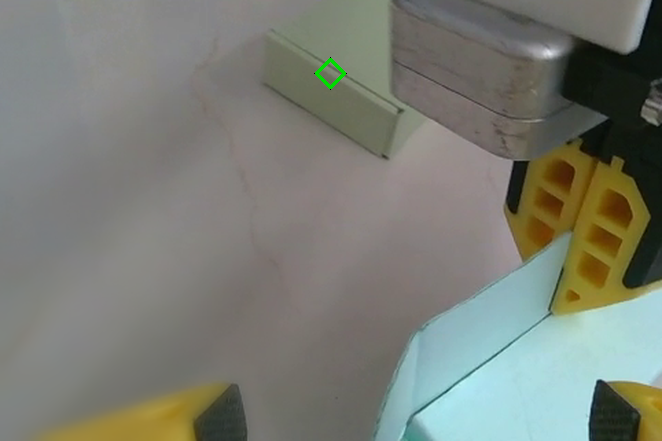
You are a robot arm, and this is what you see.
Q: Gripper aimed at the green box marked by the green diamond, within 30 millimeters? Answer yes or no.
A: no
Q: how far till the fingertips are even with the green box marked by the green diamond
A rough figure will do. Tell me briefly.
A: 267 millimeters or so.
